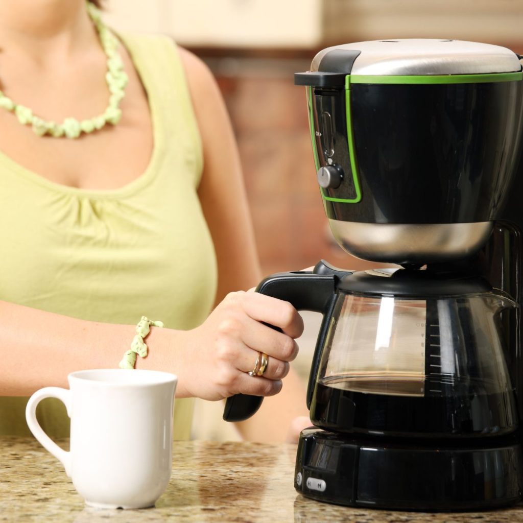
- Planning a pinch grasp on the glass carafe: how wide is it? Answer in centimetres.
- Roughly 13.3 centimetres
- How far from the camera would you say the black plastic lid at pixel x=410, y=283 is? Answer in centimetres.
- Roughly 97.1 centimetres
- Estimate depth: the green beaded bracelet. Answer in centimetres.
- Roughly 111.6 centimetres
- Let me know the depth of the white ceramic mug. Answer in centimetres.
- Roughly 92.8 centimetres
- Which measures more along its longest side: the black plastic lid at pixel x=410, y=283 or the carafe handle at pixel x=302, y=300?
- The carafe handle
